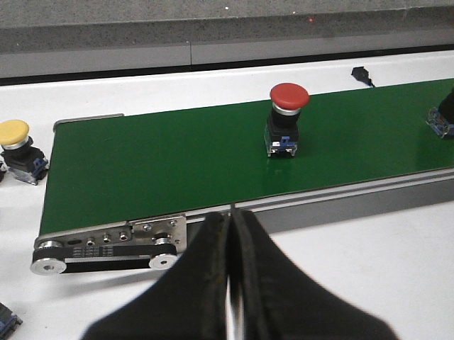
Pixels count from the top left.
Q1. Give your best guess for how wide the red button @ (289,95) is. Measure in centimeters. Number only.
A1. 3.6

Q2. Along the viewing direction, how far away is the yellow button @ (13,130) (centimeters)? Number only.
A2. 38.5

